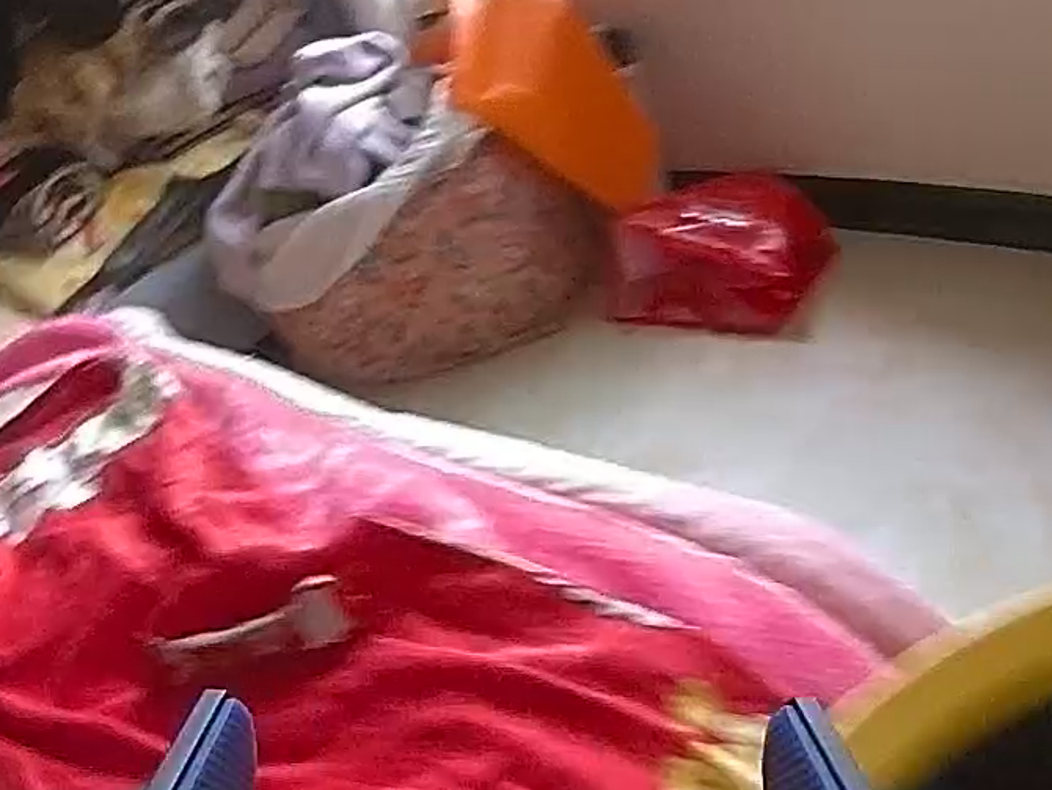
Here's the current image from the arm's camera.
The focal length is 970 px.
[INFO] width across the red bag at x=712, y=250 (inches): 13.6
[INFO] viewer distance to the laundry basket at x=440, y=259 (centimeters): 145.8
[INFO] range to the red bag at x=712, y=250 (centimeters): 140.8
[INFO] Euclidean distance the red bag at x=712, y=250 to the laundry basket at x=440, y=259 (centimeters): 41.5
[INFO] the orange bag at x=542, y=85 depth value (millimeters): 1403
